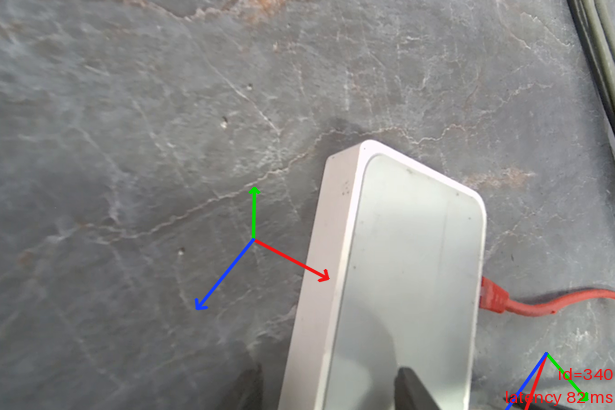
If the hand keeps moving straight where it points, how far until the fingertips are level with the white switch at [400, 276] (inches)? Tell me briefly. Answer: Close to 0.9 inches.
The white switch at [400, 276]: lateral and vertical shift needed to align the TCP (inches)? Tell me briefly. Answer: Adjust 1.1 inches to the right and 0.9 inches up.
